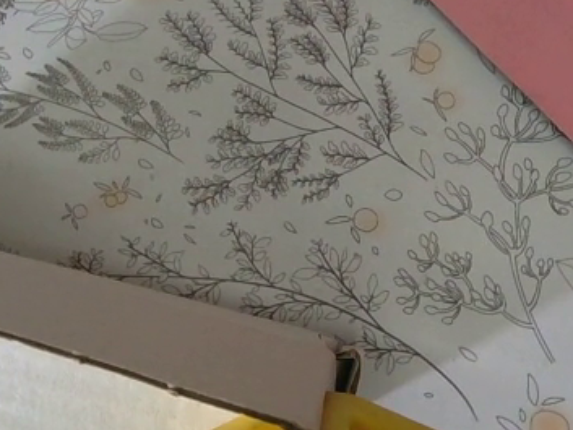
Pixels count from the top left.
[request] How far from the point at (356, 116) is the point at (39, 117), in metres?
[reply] 0.125 metres
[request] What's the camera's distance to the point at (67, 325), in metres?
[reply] 0.099 metres
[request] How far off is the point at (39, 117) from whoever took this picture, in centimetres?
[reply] 25.3 centimetres
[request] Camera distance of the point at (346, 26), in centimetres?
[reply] 24.6 centimetres
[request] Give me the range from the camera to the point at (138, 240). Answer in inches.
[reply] 9.5 inches
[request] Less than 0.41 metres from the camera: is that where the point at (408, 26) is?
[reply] yes
